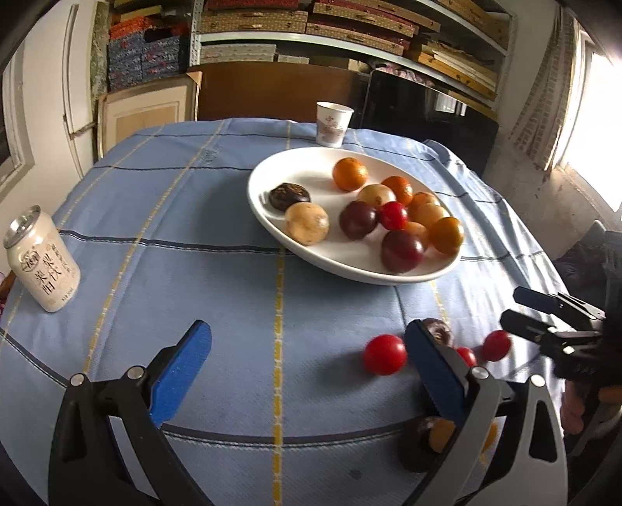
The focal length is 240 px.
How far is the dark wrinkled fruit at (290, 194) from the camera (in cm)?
26.5
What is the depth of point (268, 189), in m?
0.268
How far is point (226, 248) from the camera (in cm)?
22.3
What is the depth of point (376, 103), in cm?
100.6
